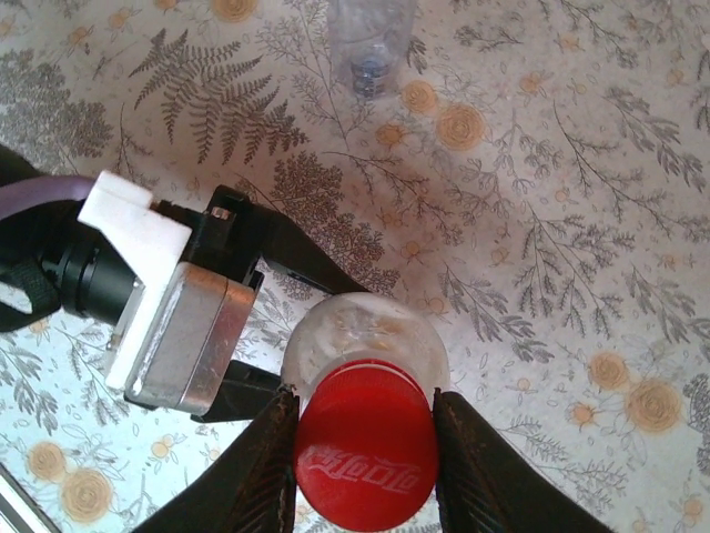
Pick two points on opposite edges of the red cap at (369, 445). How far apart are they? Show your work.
True size ~ 2.8 cm
Edge pixels: (295, 445), (436, 445)
Size in pixels = 436 - 295 = 141 px
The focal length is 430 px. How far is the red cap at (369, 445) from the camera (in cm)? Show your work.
Depth = focal length * true size / size in pixels = 430 * 2.8 / 141 = 8.5 cm
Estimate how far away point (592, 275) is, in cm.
33.2
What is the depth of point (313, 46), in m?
0.352
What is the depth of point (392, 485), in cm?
8.4
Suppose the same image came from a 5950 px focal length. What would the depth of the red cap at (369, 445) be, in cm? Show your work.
Depth = focal length * true size / size in pixels = 5950 * 2.8 / 141 = 118.2 cm
